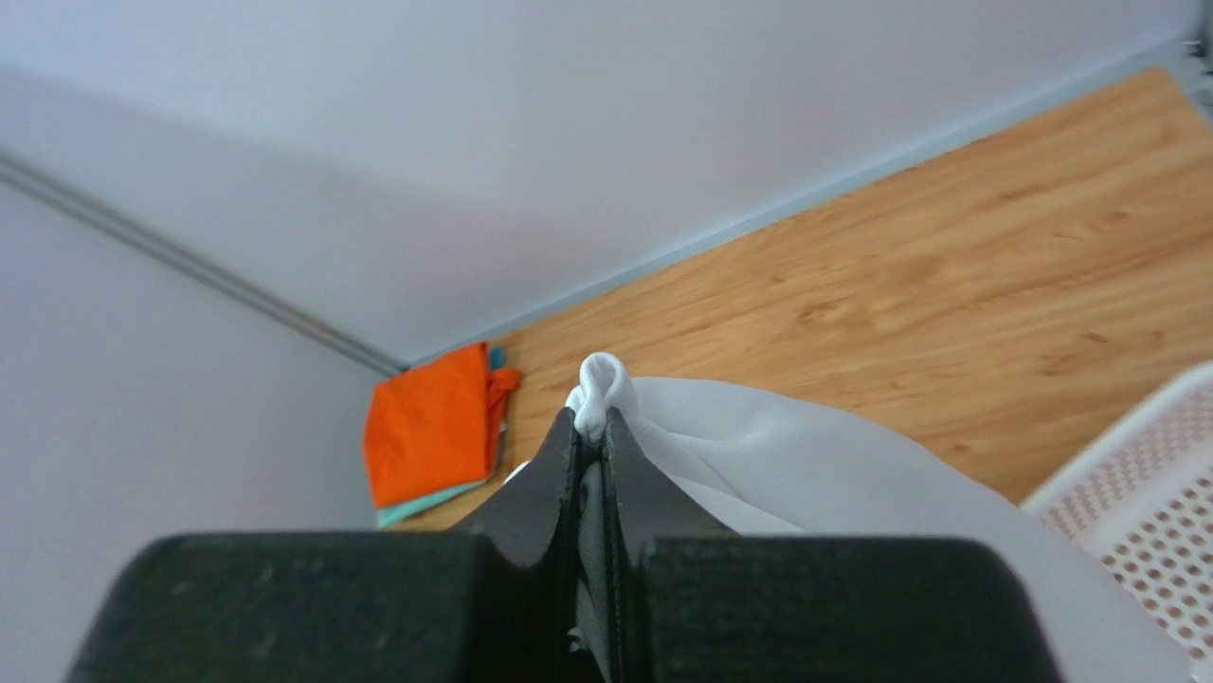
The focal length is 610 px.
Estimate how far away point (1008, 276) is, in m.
0.573
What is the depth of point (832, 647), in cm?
2.9
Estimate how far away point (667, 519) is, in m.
0.080
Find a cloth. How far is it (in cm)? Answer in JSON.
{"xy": [436, 415], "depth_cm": 88.4}
